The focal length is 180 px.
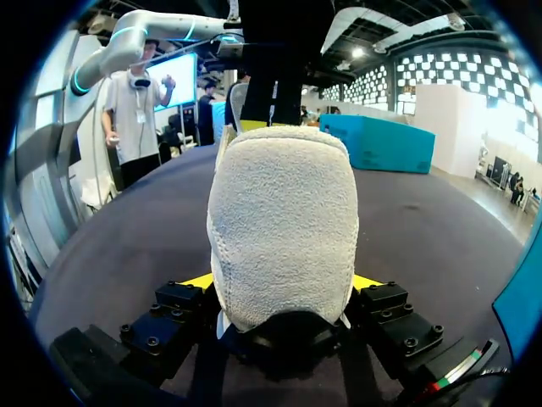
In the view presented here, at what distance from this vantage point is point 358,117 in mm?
370

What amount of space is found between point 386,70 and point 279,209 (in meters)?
7.14

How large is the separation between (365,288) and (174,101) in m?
2.29

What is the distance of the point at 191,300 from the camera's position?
0.221 ft

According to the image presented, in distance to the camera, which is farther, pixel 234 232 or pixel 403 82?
pixel 403 82

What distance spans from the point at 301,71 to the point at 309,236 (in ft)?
0.43

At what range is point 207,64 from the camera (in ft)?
0.37

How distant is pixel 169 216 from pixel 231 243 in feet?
0.74

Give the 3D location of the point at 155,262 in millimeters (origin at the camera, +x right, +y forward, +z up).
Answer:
(-138, 151, -59)

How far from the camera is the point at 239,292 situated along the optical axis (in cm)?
6.5

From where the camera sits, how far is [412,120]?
3.96 m

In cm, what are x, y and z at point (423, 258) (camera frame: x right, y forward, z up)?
(15.9, 14.9, -5.6)

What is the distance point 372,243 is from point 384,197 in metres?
0.14

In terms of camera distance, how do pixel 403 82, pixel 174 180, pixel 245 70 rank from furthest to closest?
pixel 403 82
pixel 174 180
pixel 245 70

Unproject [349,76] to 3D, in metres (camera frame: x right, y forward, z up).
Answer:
(0.061, 0.122, 0.120)

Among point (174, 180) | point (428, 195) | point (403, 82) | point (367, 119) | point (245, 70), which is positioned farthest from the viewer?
point (403, 82)

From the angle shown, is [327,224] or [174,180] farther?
[174,180]

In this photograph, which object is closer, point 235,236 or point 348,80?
point 235,236

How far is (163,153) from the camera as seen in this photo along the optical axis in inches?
105.66

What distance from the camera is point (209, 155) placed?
0.62 meters

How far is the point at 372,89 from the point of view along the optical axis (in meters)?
4.80

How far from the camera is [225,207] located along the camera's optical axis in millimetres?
68

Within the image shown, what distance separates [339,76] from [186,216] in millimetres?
257
